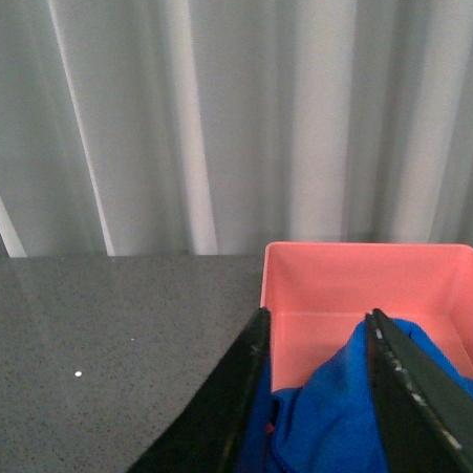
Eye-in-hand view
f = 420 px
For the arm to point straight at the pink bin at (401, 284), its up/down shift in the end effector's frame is 25.3 cm down.
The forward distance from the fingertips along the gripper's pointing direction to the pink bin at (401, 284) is 33.8 cm.
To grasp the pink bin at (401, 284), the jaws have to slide right.
